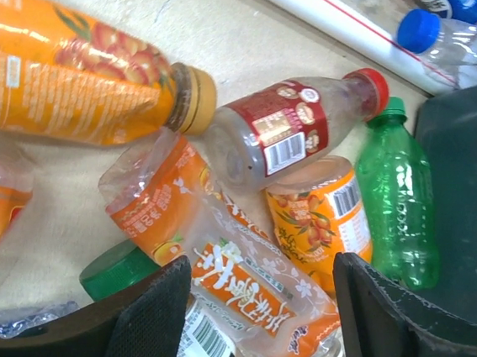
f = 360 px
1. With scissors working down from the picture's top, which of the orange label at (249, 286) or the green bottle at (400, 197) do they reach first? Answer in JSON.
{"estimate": "the green bottle"}
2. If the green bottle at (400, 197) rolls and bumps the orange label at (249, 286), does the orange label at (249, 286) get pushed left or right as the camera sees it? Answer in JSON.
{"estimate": "left"}
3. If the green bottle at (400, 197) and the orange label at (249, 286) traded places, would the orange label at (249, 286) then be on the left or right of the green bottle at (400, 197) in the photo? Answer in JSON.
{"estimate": "right"}
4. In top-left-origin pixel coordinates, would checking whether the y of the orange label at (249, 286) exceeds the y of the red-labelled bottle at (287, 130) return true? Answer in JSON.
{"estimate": "yes"}
